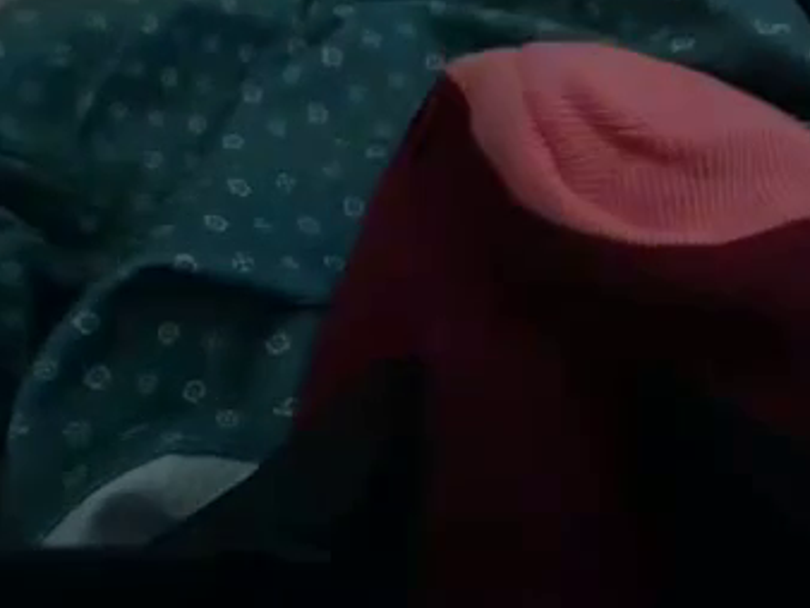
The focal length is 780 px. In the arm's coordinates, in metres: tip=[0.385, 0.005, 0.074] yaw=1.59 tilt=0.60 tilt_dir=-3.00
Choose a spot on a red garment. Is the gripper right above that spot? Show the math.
Red garment: pixel (619, 228)
Spot straight below the gripper: (523, 394)
Offset right in the picture: about 0.011 m
Offset up in the picture: about 0.017 m
Picture right, in the arm's axes = (cos(yaw), sin(yaw)) = (cos(1.59), sin(1.59)) = (-0.019, 1.000)
Picture up, in the arm's axes = (-sin(yaw), cos(yaw)) = (-1.000, -0.019)
Move = offset right * picture right + offset up * picture up = 0.011 * (-0.019, 1.000) + 0.017 * (-1.000, -0.019) = (-0.017, 0.011) m
New position = tip + move = (0.385, 0.005) + (-0.017, 0.011) = (0.368, 0.016) m
Length of the move = sqrt((-0.017)^2 + 0.011^2) = 0.02025 m
Lined up (within 0.02 m)? 0.02025 >= 0.02, so no
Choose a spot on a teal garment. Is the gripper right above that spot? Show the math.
Teal garment: pixel (161, 120)
Spot straight below the gripper: (523, 394)
Offset right in the picture: about -0.055 m
Offset up in the picture: about 0.042 m
Picture right, in the arm's axes = (cos(yaw), sin(yaw)) = (cos(1.59), sin(1.59)) = (-0.019, 1.000)
Picture up, in the arm's axes = (-sin(yaw), cos(yaw)) = (-1.000, -0.019)
Move = offset right * picture right + offset up * picture up = -0.055 * (-0.019, 1.000) + 0.042 * (-1.000, -0.019) = (-0.041, -0.056) m
New position = tip + move = (0.385, 0.005) + (-0.041, -0.056) = (0.344, -0.051) m
Length of the move = sqrt((-0.041)^2 + (-0.056)^2) = 0.069 m
Lined up (within 0.02 m)? 0.069 >= 0.02, so no
